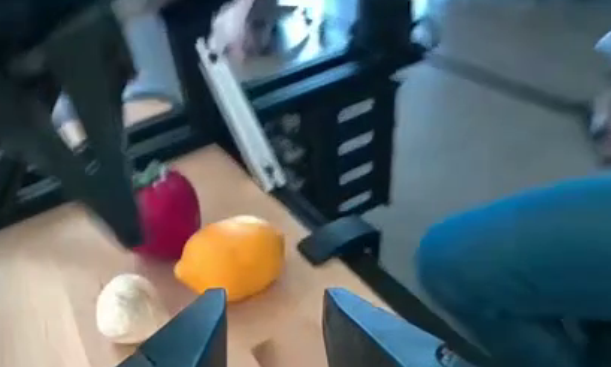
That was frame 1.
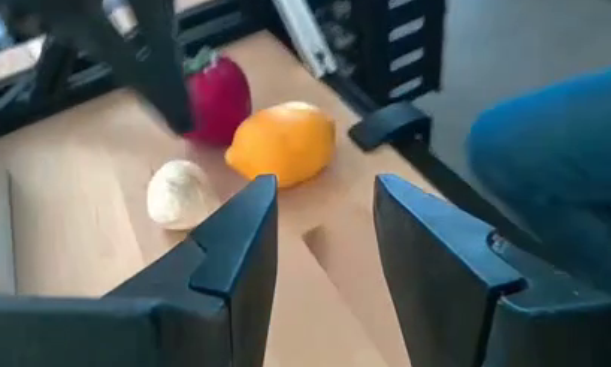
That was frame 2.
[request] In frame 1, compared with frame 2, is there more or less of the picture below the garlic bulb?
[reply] less
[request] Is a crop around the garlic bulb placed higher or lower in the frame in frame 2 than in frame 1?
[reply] higher
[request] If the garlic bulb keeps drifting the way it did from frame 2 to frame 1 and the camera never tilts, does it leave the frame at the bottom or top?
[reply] bottom
